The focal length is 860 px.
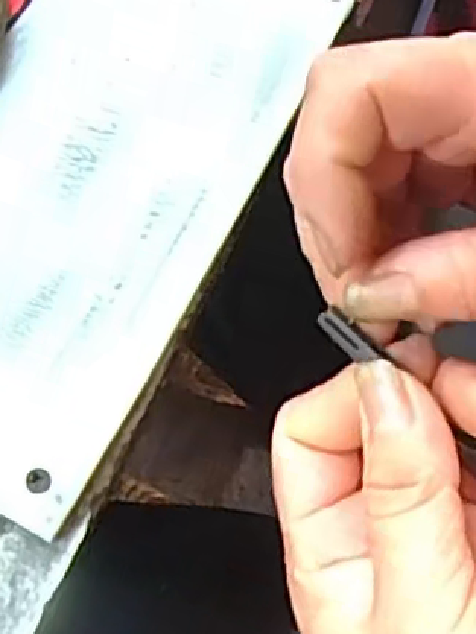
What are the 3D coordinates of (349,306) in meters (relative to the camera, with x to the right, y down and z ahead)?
(0.026, -0.003, 0.204)

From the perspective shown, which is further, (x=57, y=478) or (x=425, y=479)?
(x=57, y=478)

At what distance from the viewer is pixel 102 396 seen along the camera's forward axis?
0.24m

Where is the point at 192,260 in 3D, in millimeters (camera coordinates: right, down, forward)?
(-13, -17, 250)

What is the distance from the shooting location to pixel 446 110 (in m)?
0.18

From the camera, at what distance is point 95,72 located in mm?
263

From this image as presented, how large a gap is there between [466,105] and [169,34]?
0.420 feet

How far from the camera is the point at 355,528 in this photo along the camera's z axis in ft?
0.70

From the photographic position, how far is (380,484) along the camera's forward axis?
198mm

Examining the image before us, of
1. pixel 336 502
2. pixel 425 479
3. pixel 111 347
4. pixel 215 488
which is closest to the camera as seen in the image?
pixel 425 479

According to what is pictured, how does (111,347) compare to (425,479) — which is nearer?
(425,479)

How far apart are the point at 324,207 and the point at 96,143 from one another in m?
0.10

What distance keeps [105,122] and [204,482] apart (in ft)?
2.12

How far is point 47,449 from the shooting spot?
22.9 centimetres

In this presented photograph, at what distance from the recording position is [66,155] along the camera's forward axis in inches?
9.98

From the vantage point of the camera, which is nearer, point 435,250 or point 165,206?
point 435,250

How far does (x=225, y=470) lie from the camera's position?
2.857 feet

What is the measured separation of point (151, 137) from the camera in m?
0.26

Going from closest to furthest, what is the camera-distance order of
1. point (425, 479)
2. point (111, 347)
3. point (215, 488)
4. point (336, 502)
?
point (425, 479)
point (336, 502)
point (111, 347)
point (215, 488)

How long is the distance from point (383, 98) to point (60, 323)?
0.370 feet

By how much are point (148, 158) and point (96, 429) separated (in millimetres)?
82

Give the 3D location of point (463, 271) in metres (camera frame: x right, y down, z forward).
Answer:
(0.050, -0.010, 0.195)

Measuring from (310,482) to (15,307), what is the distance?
92mm
